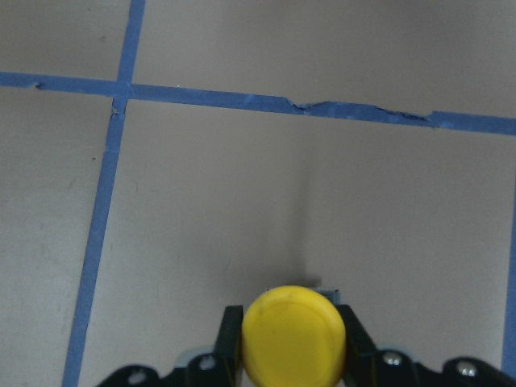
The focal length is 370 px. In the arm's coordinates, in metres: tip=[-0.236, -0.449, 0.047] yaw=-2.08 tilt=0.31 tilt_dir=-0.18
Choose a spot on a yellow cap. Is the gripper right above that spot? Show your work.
Yellow cap: at (296, 334)
Spot straight below the gripper: (287, 328)
Error right in the picture ≈ 0.004 m
Error up in the picture ≈ 0.002 m
Picture right, in the arm's axes = (cos(yaw), sin(yaw)) = (cos(-2.08), sin(-2.08)) = (-0.487, -0.873)
Picture up, in the arm's axes = (-sin(yaw), cos(yaw)) = (0.873, -0.487)
Move = error right * picture right + error up * picture up = 0.004 * (-0.487, -0.873) + 0.002 * (0.873, -0.487) = (0.000, -0.004) m
Goal = tip + move = (-0.236, -0.449) + (0.000, -0.004) = (-0.236, -0.453) m
Distance to move = sqrt(0.000^2 + (-0.004)^2) = 0.004 m
Lined up (within 0.02 m)? 0.004 < 0.02, so yes
